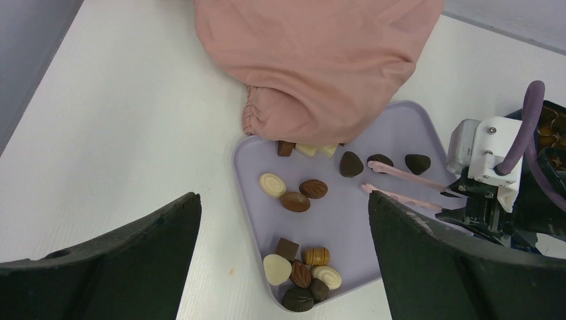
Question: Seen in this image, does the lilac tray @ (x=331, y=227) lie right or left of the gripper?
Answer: Right

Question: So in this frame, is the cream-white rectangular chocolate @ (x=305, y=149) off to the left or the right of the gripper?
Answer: Right

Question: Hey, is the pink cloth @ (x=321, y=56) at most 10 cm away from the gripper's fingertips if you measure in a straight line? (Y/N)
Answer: N

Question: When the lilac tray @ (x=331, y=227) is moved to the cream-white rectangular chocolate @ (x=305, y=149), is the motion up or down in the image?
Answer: Up

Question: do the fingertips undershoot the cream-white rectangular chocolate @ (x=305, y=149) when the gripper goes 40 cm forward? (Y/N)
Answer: N

